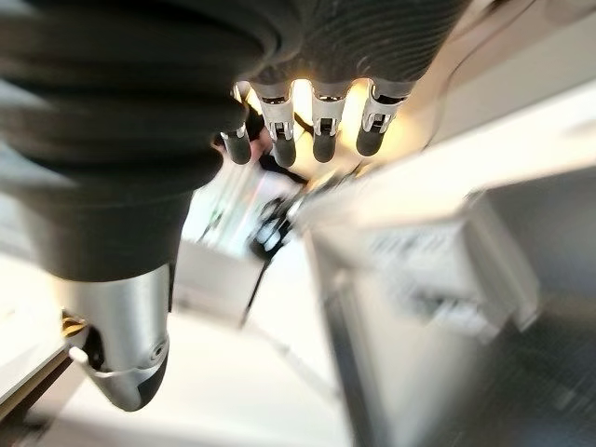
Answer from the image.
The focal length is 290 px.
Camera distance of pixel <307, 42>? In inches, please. 2.8
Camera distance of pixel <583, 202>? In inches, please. 4.2
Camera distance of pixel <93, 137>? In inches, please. 1.8
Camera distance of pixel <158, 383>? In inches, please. 3.6
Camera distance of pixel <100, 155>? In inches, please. 1.9
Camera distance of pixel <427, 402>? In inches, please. 5.9
